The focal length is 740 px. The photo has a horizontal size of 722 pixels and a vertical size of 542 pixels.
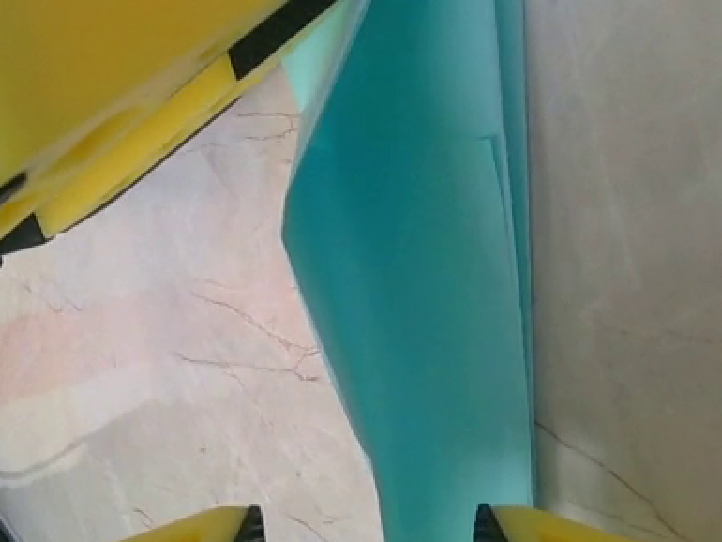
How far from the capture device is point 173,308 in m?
0.183

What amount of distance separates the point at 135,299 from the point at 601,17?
151 millimetres

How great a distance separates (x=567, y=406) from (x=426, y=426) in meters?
0.026

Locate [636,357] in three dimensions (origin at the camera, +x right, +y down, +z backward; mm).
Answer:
(33, 10, -88)

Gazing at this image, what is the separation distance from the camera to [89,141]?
0.214 ft

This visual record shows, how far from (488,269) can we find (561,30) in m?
0.032

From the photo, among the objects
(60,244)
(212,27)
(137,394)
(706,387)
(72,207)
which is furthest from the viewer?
(60,244)

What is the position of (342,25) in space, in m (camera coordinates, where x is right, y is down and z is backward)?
(-0.003, -0.036, -0.108)

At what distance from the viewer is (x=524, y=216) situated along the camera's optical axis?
0.312 feet

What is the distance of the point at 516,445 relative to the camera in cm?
10.2

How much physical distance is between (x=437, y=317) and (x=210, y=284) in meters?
0.072

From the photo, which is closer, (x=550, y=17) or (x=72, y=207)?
(x=550, y=17)

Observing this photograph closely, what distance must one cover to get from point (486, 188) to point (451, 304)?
0.019 meters

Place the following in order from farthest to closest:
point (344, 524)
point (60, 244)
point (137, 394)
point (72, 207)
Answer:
1. point (60, 244)
2. point (137, 394)
3. point (344, 524)
4. point (72, 207)

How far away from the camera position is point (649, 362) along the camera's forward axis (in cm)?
8.7

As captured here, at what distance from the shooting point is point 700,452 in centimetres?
8.4

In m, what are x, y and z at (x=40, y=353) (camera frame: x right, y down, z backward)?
(-0.123, 0.032, -0.281)

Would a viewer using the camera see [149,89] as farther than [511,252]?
No

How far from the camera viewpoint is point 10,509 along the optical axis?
390mm

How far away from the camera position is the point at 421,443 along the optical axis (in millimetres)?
117

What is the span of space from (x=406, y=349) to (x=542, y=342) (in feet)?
0.080

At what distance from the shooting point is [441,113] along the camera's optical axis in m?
0.099

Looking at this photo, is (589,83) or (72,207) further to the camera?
(72,207)
